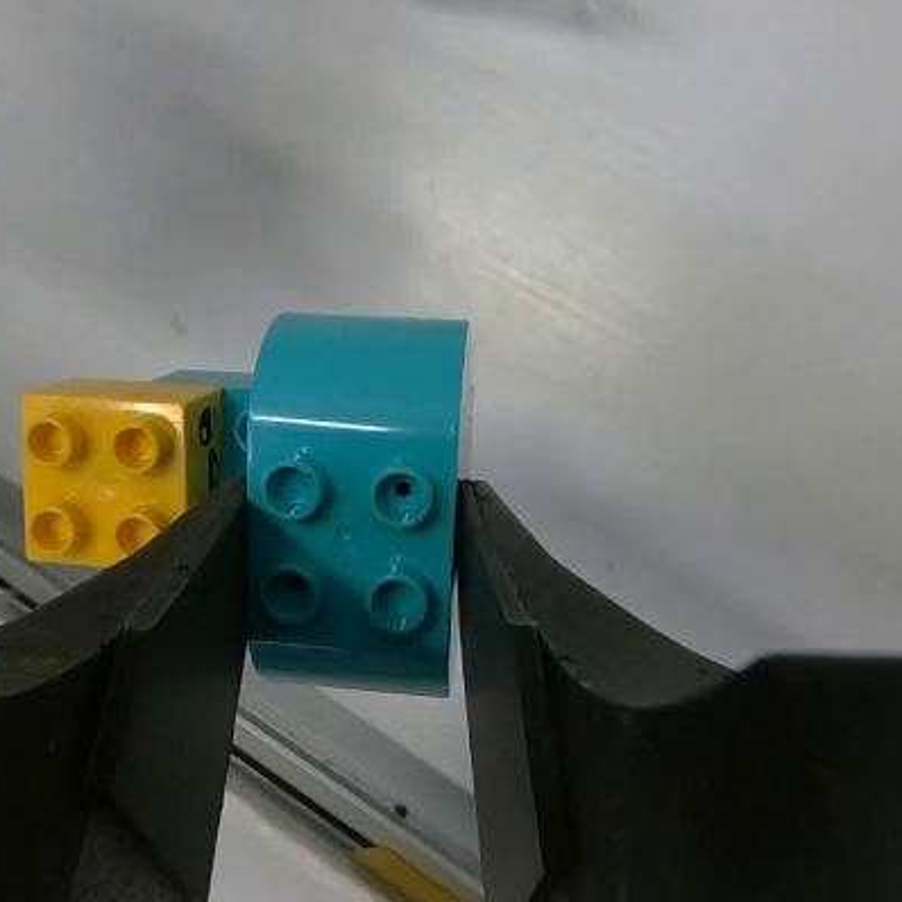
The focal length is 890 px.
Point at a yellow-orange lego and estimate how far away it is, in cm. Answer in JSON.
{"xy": [121, 452], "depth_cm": 15.4}
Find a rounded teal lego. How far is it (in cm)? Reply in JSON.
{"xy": [356, 406], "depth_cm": 13.1}
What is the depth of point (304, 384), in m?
0.133
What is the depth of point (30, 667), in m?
0.073
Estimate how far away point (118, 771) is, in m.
0.074
